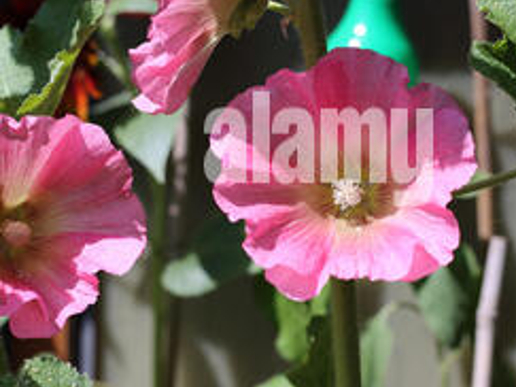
[INFO] gripper opening for the pink hollyhock flower located at <338, 200>: 9.1cm
[INFO] depth reading for the green stem located at <340, 294>: 61.9cm
[INFO] real distance the pink hollyhock flower located at <338, 200> to the green stem located at <340, 294>: 5.2cm
